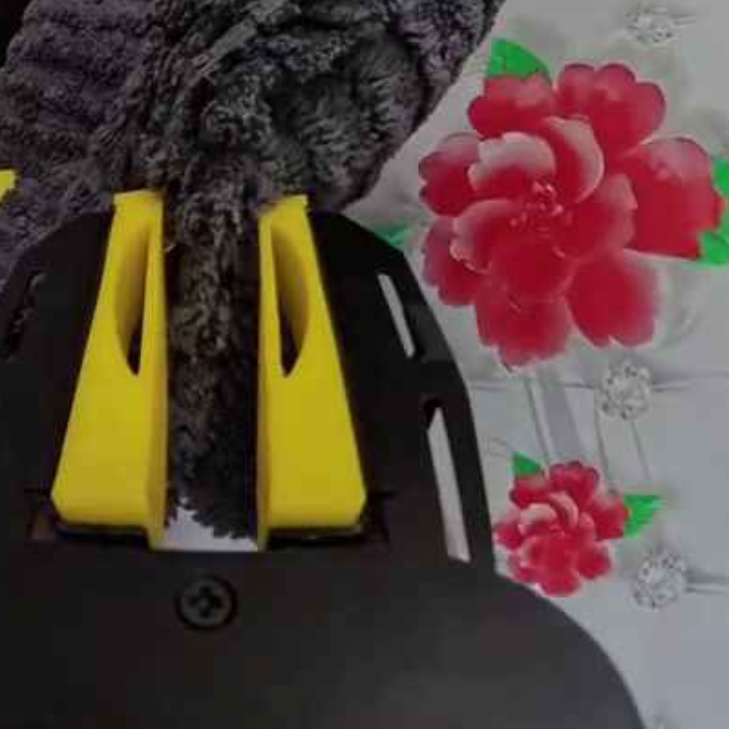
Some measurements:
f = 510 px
> What depth would a depth sensor at the camera report for the point at (355, 569) (mm)? Answer in a sentence.
The point at (355, 569) has a depth from the camera of 60 mm.
> Compute the depth of the point at (295, 664) in camera coordinates. (Unit: mm) Answer in a sentence.
The camera sees the point at (295, 664) at a depth of 51 mm.
> Give me the range from the camera to the point at (353, 581). (Unit: mm) Tell me briefly.
The point at (353, 581) sits 58 mm from the camera.
> Depth to the point at (156, 605), please. (Unit: mm) Answer in a sentence.
Seen from the camera, the point at (156, 605) lies at a depth of 51 mm.
> Depth estimate for the point at (264, 589), please. (Unit: mm) Answer in a sentence.
Seen from the camera, the point at (264, 589) lies at a depth of 55 mm.
> What is the Euclidean distance between the point at (380, 612) and the point at (295, 664) (mm)? Answer in a sentence.
The point at (295, 664) lies at a distance from the point at (380, 612) of about 11 mm.
> What is the distance between the camera and the point at (380, 612) (mm)? Answer in a sentence.
The photo places the point at (380, 612) at a depth of 57 mm.
